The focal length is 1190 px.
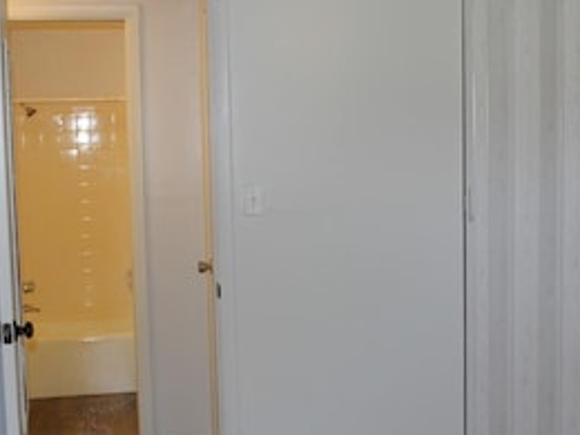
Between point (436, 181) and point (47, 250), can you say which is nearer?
point (436, 181)

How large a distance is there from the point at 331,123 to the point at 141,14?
162 cm

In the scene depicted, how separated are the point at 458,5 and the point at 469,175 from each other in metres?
0.65

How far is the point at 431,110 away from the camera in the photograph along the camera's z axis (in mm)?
4591

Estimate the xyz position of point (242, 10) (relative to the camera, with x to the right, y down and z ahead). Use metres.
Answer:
(-0.17, -0.76, 4.45)

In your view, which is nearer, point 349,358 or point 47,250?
point 349,358

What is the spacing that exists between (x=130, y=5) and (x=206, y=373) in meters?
1.79

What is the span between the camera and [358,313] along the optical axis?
458 centimetres

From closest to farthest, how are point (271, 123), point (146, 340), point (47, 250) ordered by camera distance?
point (271, 123) < point (146, 340) < point (47, 250)

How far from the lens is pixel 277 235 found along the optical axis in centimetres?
451

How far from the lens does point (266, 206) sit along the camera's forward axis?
4.50 meters

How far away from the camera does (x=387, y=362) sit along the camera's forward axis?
4617mm

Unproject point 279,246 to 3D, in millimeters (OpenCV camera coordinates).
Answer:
(-36, 111, 4515)

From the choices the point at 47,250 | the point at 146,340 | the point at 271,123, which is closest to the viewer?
the point at 271,123

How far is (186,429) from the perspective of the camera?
587 centimetres

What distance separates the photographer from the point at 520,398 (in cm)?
476

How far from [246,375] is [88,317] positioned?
375 cm

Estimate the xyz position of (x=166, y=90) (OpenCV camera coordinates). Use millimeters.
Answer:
(-586, -603, 5803)

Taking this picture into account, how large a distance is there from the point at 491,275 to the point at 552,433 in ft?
2.36

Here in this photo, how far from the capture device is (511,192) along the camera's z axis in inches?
185

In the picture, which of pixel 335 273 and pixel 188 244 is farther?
pixel 188 244

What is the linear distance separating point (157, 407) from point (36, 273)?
96.7 inches

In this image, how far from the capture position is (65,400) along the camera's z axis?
7192mm
